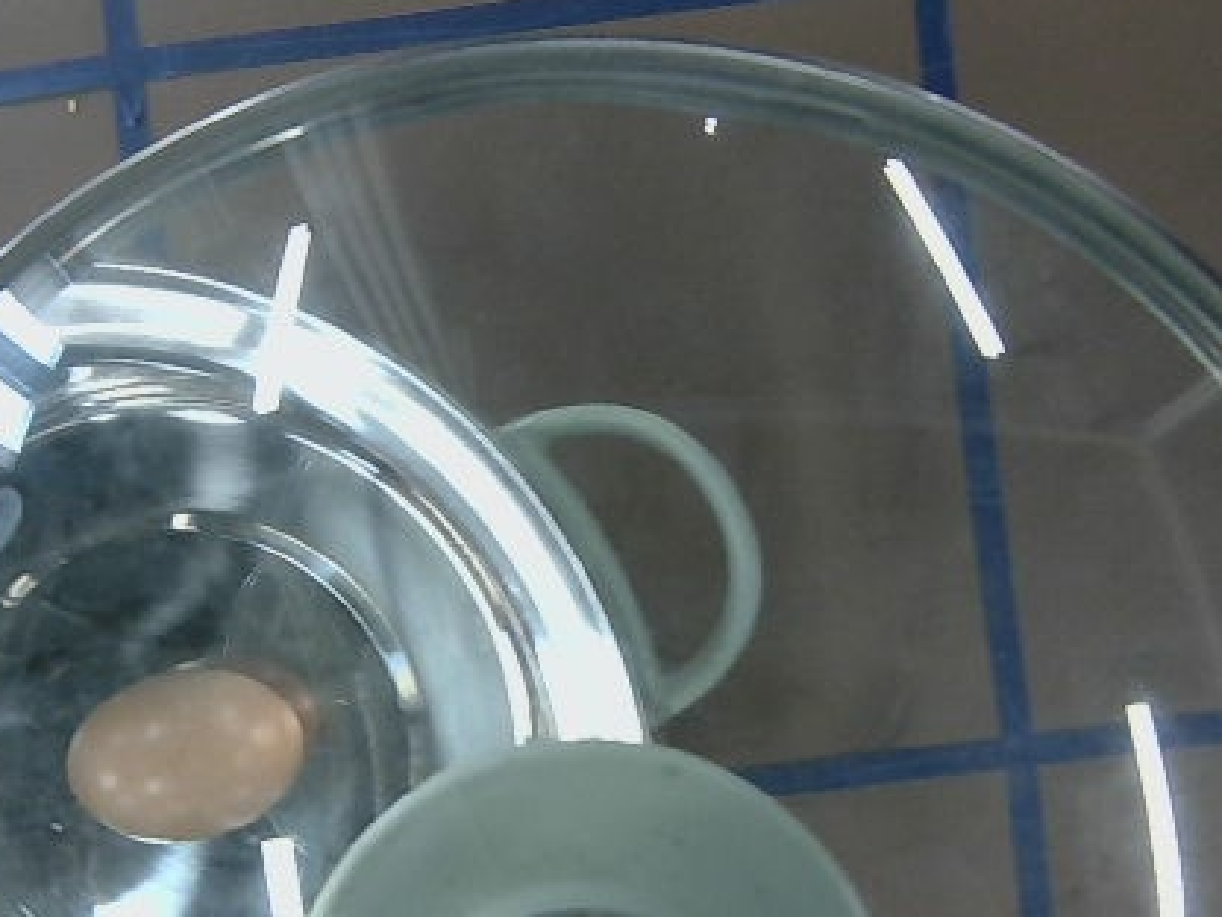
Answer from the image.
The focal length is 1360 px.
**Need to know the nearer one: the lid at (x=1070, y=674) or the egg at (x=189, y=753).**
The egg

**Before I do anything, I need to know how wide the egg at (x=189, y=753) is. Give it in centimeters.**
3.5 centimeters

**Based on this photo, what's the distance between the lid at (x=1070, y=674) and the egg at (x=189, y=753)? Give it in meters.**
0.272 meters

